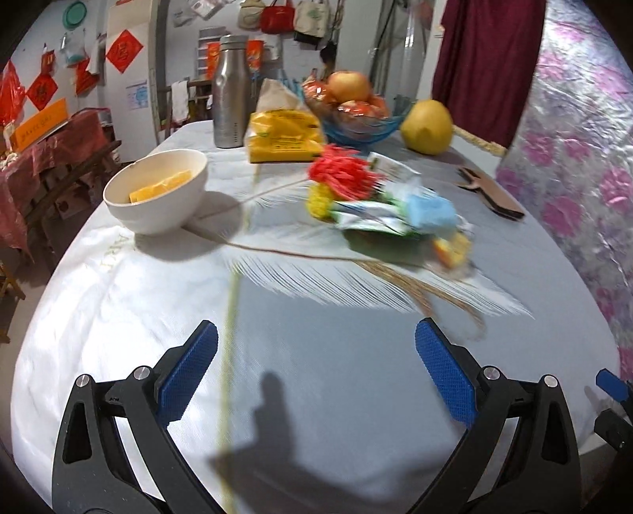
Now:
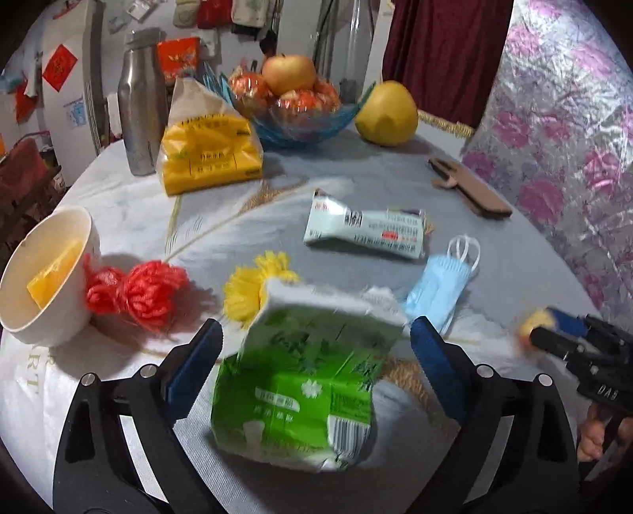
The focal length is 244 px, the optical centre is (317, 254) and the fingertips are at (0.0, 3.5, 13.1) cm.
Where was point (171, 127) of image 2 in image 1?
[259, 114]
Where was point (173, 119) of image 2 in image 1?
[261, 108]
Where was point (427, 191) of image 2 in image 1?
[452, 189]
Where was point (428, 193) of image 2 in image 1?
[453, 190]
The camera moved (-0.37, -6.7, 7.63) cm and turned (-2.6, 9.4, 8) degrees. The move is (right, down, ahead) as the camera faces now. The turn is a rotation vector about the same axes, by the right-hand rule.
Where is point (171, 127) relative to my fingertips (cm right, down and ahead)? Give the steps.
In image 1: (259, 114)
Lens distortion: too large to triangulate
Depth by eye ≈ 21.2 cm
Right of the camera ≈ -16.5 cm
Down from the camera ≈ -14.3 cm
Offset = (right, down, depth) − fingertips = (-16.5, -14.3, 21.2) − (0.0, 3.5, 13.1) = (-16.5, -17.8, 8.1) cm
Is that point where the fingertips would close? no
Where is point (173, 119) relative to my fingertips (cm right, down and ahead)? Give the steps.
In image 1: (261, 108)
Lens distortion: too large to triangulate
Depth by eye ≈ 20.9 cm
Right of the camera ≈ -16.2 cm
Down from the camera ≈ -15.2 cm
Offset = (right, down, depth) − fingertips = (-16.2, -15.2, 20.9) − (0.0, 3.5, 13.1) = (-16.2, -18.7, 7.8) cm
Is that point where the fingertips would close? no
